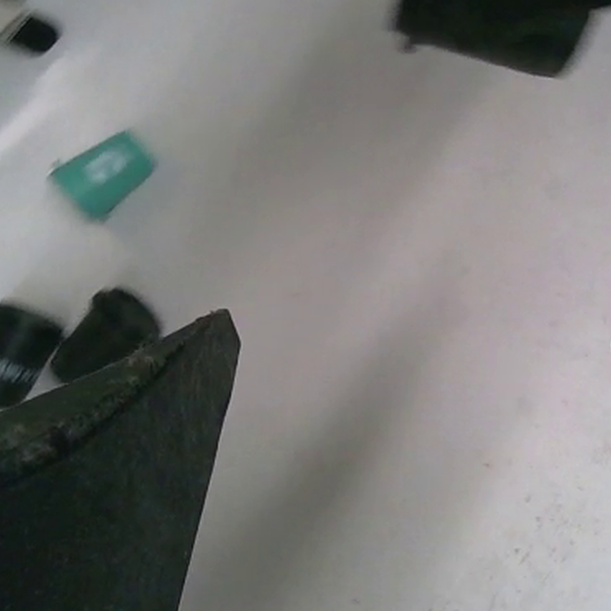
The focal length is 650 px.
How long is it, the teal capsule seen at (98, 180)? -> 42 mm
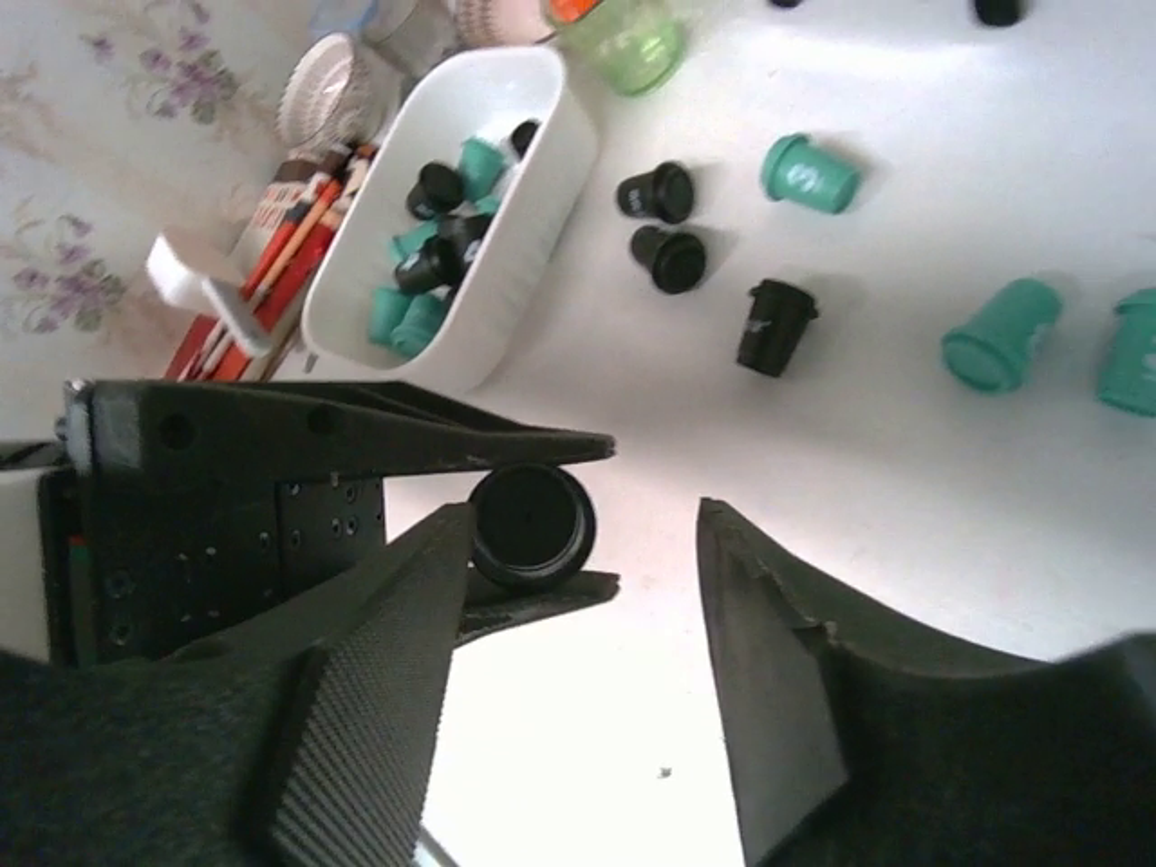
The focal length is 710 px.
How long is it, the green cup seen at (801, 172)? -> 50 mm
